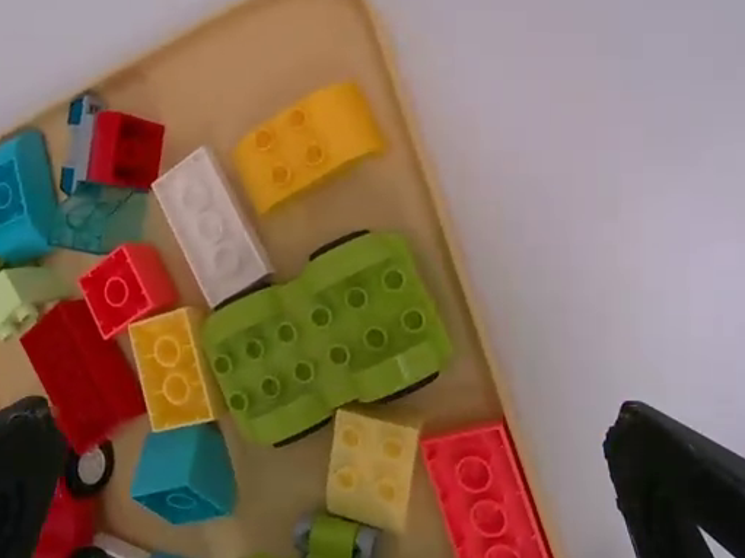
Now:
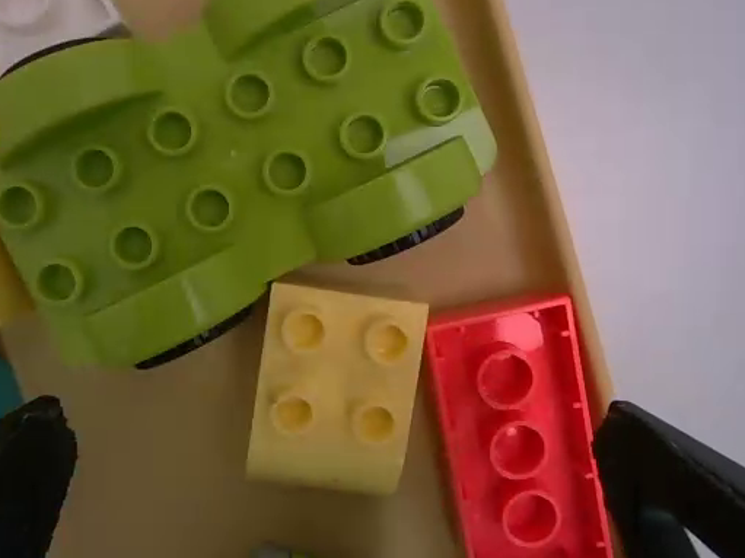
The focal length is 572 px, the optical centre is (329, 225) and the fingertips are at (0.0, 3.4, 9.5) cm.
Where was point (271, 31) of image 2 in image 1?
[331, 287]
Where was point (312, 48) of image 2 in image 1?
[348, 294]
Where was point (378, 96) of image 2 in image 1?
[381, 317]
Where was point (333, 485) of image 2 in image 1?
[367, 522]
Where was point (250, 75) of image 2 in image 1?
[320, 308]
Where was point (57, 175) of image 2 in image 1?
[238, 351]
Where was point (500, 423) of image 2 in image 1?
[474, 500]
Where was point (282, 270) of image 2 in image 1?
[340, 403]
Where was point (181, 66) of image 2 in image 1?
[290, 302]
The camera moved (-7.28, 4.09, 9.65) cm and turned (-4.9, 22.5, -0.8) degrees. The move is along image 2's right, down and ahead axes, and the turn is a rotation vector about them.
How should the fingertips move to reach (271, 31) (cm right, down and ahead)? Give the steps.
Match in image 1: (331, 287)
Lens distortion: small
With the camera's turn undone = (331, 287) rotated by (4.9, -22.5, 0.8) degrees = (94, 239)
Parallax in y = 239 - 31 = 208 px
Pixels from centre = 239 - 225 = 14 px
Depth = (focal length * move down - pixels from centre * move ahead) / parallax = (572 * 4.09 - 14 * 9.65) / 208 = (2339.48 - 135.1) / 208 = 2204.38 / 208 = 10.6 cm
Right of the camera = (x - centre x) * depth / focal length = (271 - 329) * 10.6 / 572 = -1.1 cm
Down from the camera = (y - centre y) * depth / focal length = (31 - 225) * 10.6 / 572 = -3.6 cm
From the fingertips = (right, down, depth) - fingertips = (-1.1, -3.6, 10.6) - (0.0, 3.4, 9.5) = (-1.1, -7.0, 1.1) cm
Between the fingers? no
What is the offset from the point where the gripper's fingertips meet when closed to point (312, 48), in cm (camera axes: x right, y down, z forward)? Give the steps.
Match in image 1: (348, 294)
Lens distortion: small
With the camera's turn undone = (348, 294) rotated by (4.9, -22.5, 0.8) degrees = (114, 246)
Parallax in x = 114 - 312 = -198 px
Pixels from centre = 114 - 329 = -215 px
Depth = (focal length * move right - pixels from centre * move ahead) / parallax = (572 * (-7.28) - (-215) * 9.65) / (-198) = (-4164.16 - (-2074.75)) / (-198) = -2089.41 / (-198) = 10.6 cm
Right of the camera = (x - centre x) * depth / focal length = (312 - 329) * 10.6 / 572 = -0.3 cm
Down from the camera = (y - centre y) * depth / focal length = (48 - 225) * 10.6 / 572 = -3.3 cm
From the fingertips = (right, down, depth) - fingertips = (-0.3, -3.3, 10.6) - (0.0, 3.4, 9.5) = (-0.3, -6.7, 1.1) cm
Between the fingers? no
